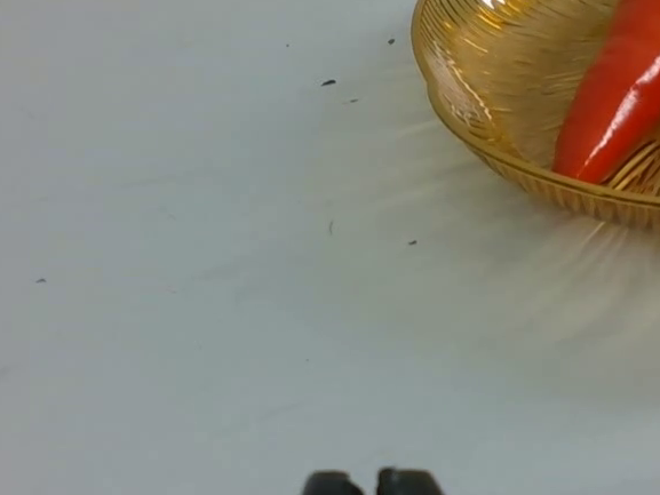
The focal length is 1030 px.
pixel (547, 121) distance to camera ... 37.4 centimetres
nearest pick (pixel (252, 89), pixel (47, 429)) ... pixel (47, 429)
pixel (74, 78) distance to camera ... 49.6 centimetres
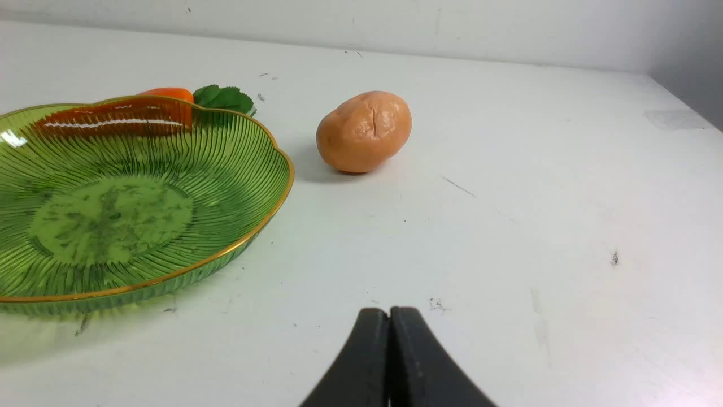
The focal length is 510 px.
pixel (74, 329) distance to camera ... 28.8 centimetres
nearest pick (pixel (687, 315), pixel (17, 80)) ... pixel (687, 315)
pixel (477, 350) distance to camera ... 30.1 centimetres
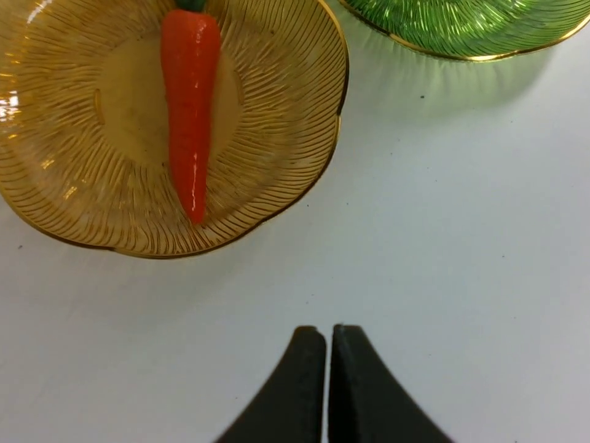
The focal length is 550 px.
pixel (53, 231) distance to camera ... 34.6 centimetres
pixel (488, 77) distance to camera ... 43.6 centimetres
